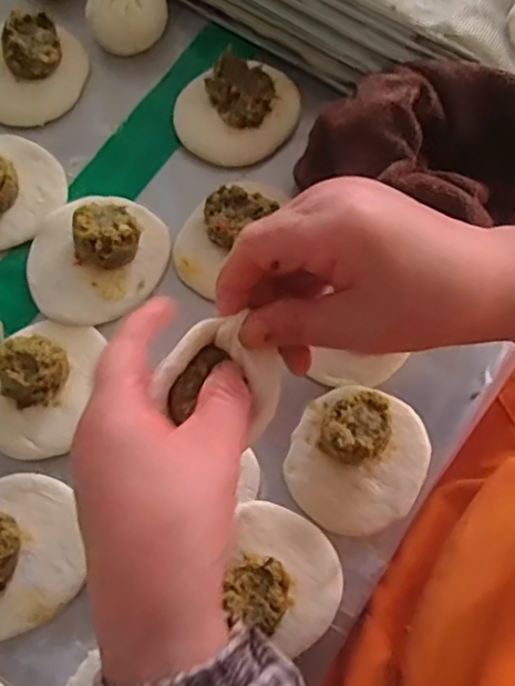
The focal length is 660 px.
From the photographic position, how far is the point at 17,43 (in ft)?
1.470

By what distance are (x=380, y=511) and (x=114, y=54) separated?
368mm

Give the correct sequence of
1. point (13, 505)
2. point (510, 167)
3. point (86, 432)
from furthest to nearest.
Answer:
point (510, 167), point (13, 505), point (86, 432)

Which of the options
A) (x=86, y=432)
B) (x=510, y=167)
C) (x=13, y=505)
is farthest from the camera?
(x=510, y=167)

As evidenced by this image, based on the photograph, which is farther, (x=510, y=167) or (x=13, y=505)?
(x=510, y=167)

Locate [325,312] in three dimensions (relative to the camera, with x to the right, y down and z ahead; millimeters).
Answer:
(27, -12, 272)

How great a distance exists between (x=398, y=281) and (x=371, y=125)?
0.170m

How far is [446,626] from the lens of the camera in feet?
1.142

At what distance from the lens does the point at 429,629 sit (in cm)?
36.5

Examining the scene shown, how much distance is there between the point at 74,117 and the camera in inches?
18.60

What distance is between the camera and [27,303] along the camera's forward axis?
0.424 metres

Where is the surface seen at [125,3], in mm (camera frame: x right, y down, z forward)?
(-91, -234, 455)

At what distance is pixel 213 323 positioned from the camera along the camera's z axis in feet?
0.925

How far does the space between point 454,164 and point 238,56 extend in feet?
0.556

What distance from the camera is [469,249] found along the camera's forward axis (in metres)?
0.272

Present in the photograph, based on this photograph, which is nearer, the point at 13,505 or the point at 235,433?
the point at 235,433

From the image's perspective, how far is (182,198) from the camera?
46.7cm

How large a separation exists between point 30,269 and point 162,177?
0.113 meters

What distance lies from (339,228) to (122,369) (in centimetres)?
10.1

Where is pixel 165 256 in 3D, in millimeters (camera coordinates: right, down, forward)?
(-62, -58, 439)

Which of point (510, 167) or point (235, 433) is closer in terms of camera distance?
point (235, 433)

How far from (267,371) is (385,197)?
0.087m

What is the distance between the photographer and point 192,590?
0.216 meters
